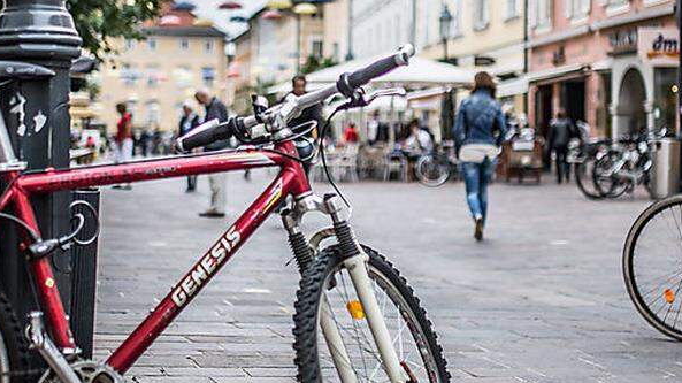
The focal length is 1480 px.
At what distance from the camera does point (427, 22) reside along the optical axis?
5712cm

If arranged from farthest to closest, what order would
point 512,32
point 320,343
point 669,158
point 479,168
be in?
1. point 512,32
2. point 669,158
3. point 479,168
4. point 320,343

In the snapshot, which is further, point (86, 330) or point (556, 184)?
point (556, 184)

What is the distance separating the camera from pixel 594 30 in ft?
121

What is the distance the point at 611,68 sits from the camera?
117ft

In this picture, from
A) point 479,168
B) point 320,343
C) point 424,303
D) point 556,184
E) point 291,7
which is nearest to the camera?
point 320,343

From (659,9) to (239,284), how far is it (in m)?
23.6

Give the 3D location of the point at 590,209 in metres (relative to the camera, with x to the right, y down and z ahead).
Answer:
(3.60, 0.27, 21.26)

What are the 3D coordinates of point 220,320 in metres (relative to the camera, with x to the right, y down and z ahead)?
(-0.67, 0.71, 8.32)

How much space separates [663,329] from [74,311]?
15.1ft

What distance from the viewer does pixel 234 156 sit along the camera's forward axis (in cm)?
375

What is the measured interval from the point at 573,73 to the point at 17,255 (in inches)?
1386

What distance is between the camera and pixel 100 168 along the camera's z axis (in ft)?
12.2

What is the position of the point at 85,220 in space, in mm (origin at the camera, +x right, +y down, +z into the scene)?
(-680, 76, 4020)

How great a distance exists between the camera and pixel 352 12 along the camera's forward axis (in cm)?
7861

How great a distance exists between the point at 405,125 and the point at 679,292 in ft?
111

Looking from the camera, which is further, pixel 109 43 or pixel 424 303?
pixel 109 43

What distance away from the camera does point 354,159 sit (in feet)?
112

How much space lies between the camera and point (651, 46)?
29.8 metres

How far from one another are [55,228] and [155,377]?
8.41 ft

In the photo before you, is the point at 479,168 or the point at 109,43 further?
the point at 109,43

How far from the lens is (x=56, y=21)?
4019 millimetres

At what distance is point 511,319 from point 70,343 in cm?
538
